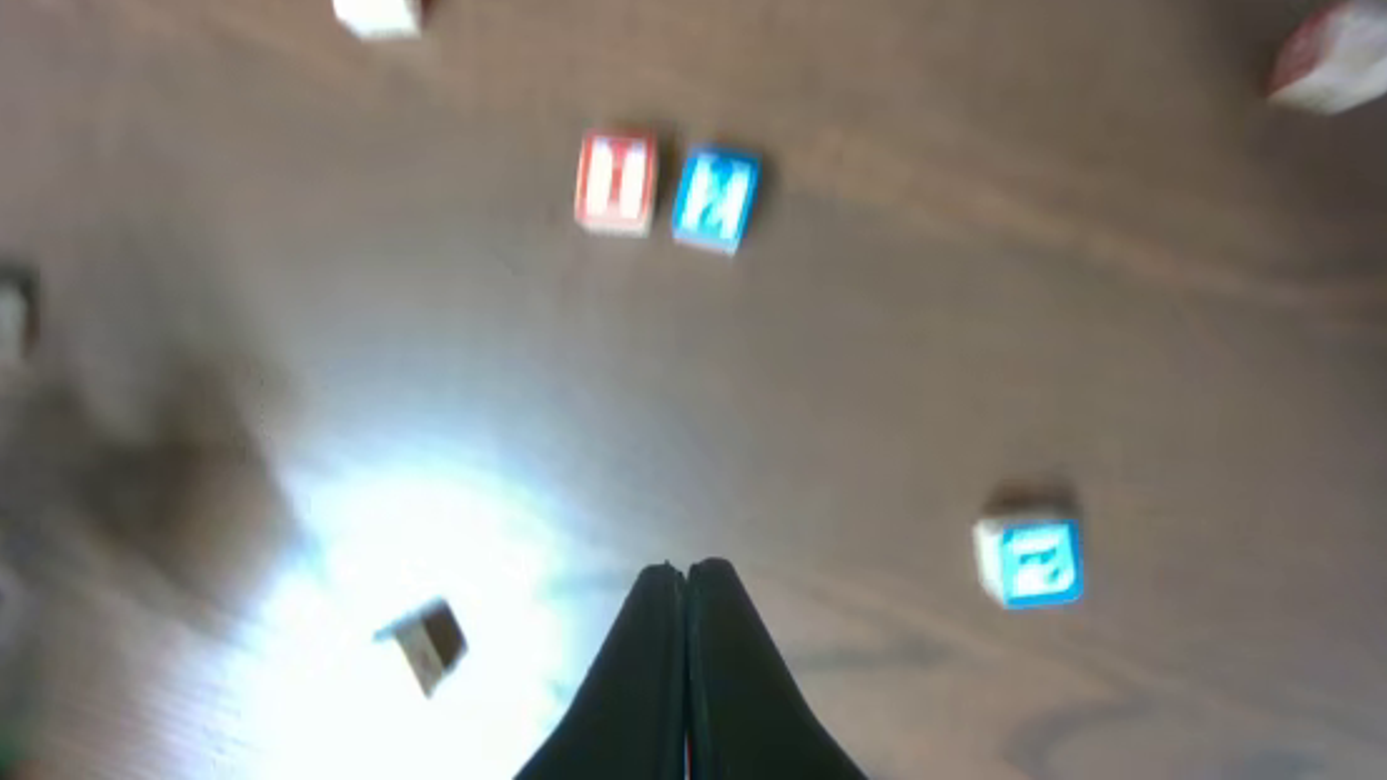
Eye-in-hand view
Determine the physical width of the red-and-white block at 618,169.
Approximately 33 millimetres.
